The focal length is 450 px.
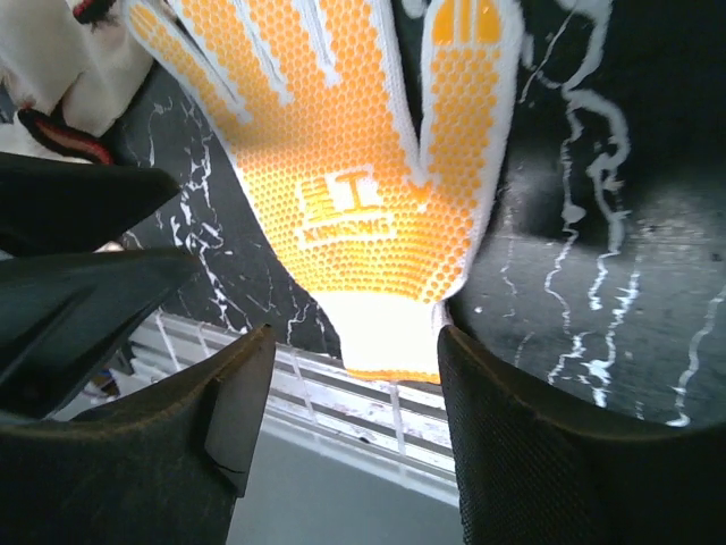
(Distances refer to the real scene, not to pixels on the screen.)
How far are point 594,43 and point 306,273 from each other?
0.151 meters

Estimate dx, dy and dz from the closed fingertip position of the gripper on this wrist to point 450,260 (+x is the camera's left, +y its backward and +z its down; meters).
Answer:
(-0.037, -0.027, -0.026)

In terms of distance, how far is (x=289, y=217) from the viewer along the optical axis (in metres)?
0.216

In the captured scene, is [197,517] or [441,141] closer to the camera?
[197,517]

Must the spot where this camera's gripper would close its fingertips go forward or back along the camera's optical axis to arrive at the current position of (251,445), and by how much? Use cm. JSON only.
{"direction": "back", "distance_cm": 3.3}

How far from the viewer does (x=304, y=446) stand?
33.6 cm

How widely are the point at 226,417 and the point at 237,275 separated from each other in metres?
0.189

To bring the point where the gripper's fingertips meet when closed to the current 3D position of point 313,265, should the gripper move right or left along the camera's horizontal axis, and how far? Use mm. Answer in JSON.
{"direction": "left", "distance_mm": 22}

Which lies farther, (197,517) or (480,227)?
(480,227)

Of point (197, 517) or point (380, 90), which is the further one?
point (380, 90)

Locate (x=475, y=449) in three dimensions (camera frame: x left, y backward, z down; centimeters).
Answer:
(-2.5, -10.1, 3.9)

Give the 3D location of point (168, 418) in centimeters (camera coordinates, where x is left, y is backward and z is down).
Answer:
(3.2, -7.2, 2.3)

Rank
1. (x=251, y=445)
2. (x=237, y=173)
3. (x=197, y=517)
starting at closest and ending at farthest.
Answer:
(x=197, y=517) → (x=251, y=445) → (x=237, y=173)

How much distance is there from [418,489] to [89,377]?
0.697ft

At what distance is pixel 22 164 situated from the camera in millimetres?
172

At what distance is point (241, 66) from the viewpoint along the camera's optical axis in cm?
19.0

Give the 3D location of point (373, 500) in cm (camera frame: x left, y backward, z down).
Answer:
(-0.7, -32.3, 16.3)

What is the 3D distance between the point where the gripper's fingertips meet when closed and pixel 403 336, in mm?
71

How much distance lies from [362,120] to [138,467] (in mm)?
146

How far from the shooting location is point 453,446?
125mm

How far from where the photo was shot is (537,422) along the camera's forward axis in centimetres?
6.9

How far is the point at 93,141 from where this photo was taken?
0.266 metres

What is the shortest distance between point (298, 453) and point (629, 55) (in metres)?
0.322

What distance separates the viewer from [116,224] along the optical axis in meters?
0.201

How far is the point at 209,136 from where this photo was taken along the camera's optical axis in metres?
0.229

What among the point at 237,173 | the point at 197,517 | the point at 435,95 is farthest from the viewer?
the point at 237,173

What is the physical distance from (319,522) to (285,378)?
0.543 ft
